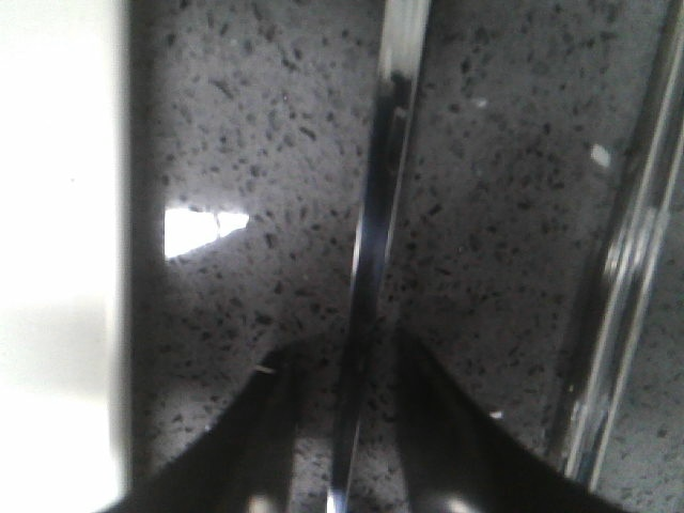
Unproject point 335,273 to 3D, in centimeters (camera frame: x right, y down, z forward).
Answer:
(-0.1, 0.7, 11.9)

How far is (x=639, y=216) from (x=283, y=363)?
0.09m

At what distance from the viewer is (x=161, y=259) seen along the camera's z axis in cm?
11.6

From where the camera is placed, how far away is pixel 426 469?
88 mm

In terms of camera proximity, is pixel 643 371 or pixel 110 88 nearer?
pixel 110 88

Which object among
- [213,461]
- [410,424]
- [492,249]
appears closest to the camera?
[213,461]

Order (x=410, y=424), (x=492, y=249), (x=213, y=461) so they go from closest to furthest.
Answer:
(x=213, y=461)
(x=410, y=424)
(x=492, y=249)

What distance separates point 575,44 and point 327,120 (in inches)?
2.11

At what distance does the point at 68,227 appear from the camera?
0.362 ft

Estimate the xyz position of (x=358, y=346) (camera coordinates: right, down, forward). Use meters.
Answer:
(0.005, 0.024, 0.124)

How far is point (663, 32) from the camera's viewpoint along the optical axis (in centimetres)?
11.0

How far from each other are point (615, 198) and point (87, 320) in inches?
4.72

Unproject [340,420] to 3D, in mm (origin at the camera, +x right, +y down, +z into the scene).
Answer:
(0, 43, 129)

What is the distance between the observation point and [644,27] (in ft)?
0.36

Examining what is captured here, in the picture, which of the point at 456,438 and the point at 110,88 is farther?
the point at 110,88

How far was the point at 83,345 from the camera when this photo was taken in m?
0.12

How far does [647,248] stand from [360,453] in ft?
0.28

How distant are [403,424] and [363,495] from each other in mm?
40

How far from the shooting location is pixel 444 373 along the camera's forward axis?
98 millimetres

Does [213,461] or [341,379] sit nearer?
[213,461]

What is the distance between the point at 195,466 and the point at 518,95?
9.3cm

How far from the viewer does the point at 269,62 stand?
107mm

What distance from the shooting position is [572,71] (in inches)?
4.39
